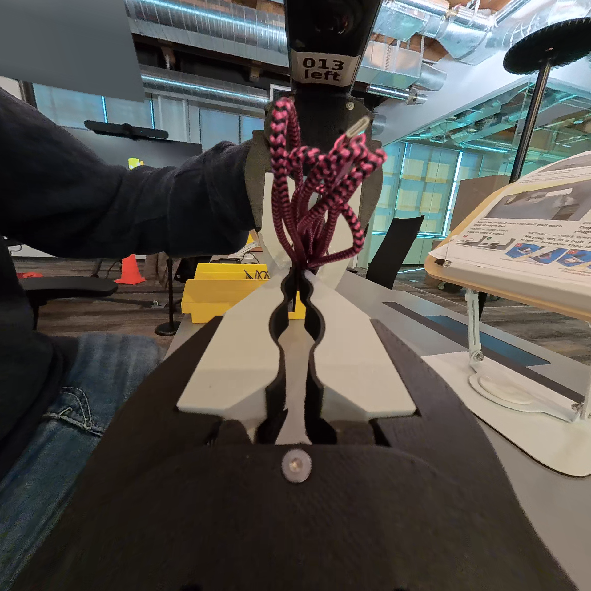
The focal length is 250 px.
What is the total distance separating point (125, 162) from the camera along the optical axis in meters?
3.167

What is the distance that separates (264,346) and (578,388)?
1.875ft

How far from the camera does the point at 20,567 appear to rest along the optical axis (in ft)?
0.625

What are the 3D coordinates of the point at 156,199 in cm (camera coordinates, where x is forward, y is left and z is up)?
(31.6, 17.7, 12.2)

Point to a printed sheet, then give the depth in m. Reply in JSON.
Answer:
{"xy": [526, 230], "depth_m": 0.348}

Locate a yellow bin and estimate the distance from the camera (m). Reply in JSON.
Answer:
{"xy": [219, 291], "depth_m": 0.531}

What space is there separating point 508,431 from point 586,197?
0.316 metres

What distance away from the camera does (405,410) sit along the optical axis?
64mm

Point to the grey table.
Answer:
[383, 317]

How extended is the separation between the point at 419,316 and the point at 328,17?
677 mm

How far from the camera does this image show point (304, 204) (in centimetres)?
9.0

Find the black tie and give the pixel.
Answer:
(293, 295)

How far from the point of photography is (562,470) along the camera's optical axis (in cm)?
24.7

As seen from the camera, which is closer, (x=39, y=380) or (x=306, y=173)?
(x=306, y=173)

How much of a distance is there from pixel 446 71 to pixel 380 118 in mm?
1347

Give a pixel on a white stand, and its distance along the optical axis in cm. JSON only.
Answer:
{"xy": [512, 400], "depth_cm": 33.7}

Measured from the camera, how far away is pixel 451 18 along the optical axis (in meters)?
2.366

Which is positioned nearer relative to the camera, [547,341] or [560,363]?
[560,363]

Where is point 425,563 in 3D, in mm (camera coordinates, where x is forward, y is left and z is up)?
(38, -20, -42)

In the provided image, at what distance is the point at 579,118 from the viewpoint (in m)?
3.601

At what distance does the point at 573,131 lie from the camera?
393.1 cm

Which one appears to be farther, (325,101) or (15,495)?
(15,495)
